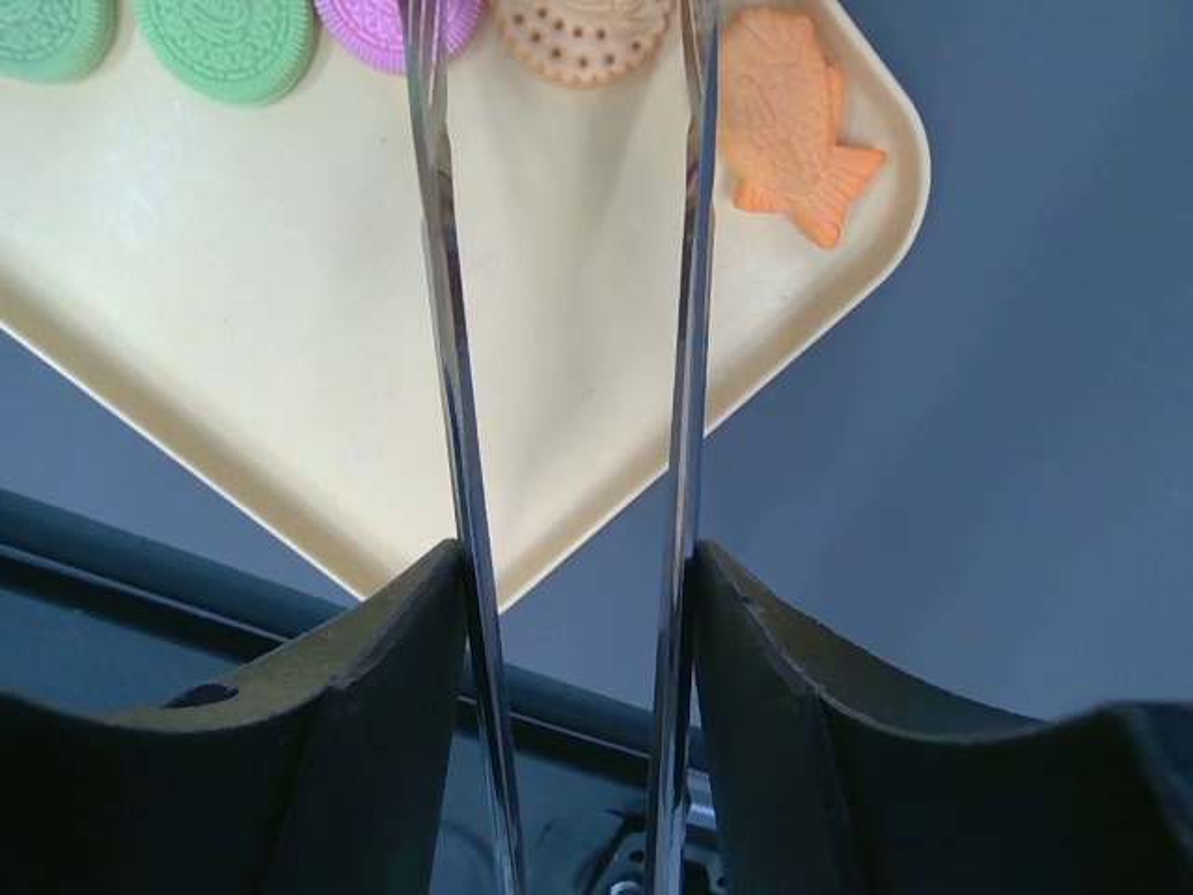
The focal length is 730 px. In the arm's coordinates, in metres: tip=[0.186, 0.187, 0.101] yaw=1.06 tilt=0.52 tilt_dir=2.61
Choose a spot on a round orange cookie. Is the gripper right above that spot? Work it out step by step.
Round orange cookie: at (582, 38)
Spot straight below the gripper: (579, 420)
Gap right in the image: about 0.001 m
Gap up in the image: about 0.106 m
Image right, in the arm's axes = (cos(yaw), sin(yaw)) = (cos(1.06), sin(1.06)) = (0.489, 0.872)
Image up, in the arm's axes = (-sin(yaw), cos(yaw)) = (-0.872, 0.489)
Move = gap right * image right + gap up * image up = 0.001 * (0.489, 0.872) + 0.106 * (-0.872, 0.489) = (-0.092, 0.053) m
Target = tip + move = (0.186, 0.187) + (-0.092, 0.053) = (0.094, 0.240) m
Length of the move = sqrt((-0.092)^2 + 0.053^2) = 0.106 m
Lined up (within 0.02 m)? 0.106 >= 0.02, so no
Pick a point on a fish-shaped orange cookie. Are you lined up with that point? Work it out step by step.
Fish-shaped orange cookie: at (793, 122)
Spot straight below the gripper: (579, 420)
Gap right in the image: about 0.055 m
Gap up in the image: about 0.087 m
Image right, in the arm's axes = (cos(yaw), sin(yaw)) = (cos(1.06), sin(1.06)) = (0.489, 0.872)
Image up, in the arm's axes = (-sin(yaw), cos(yaw)) = (-0.872, 0.489)
Move = gap right * image right + gap up * image up = 0.055 * (0.489, 0.872) + 0.087 * (-0.872, 0.489) = (-0.049, 0.091) m
Target = tip + move = (0.186, 0.187) + (-0.049, 0.091) = (0.137, 0.278) m
Length of the move = sqrt((-0.049)^2 + 0.091^2) = 0.103 m
Lined up (within 0.02 m)? 0.103 >= 0.02, so no
